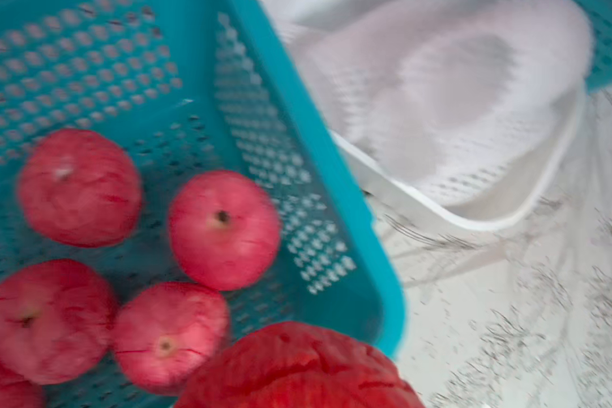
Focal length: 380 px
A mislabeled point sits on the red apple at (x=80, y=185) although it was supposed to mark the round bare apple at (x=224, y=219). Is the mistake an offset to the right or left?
left
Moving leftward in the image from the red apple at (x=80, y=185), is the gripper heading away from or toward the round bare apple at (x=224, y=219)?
away from
